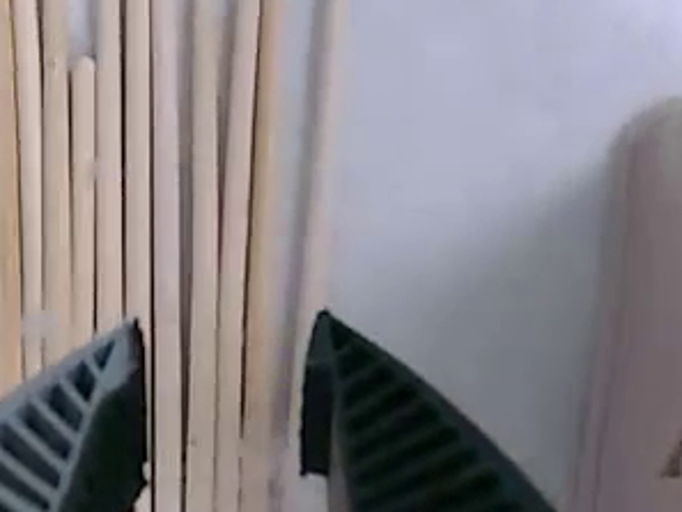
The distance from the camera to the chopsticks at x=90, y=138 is 21.9 cm.
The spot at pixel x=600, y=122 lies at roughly 24.7 cm from the camera.
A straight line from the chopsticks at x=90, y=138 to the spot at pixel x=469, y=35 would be 9.0 cm long.
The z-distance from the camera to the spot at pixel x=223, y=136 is 22.9 cm.
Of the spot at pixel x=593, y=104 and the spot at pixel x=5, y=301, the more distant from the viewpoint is the spot at pixel x=593, y=104.
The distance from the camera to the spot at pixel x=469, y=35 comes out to 24.3 cm.
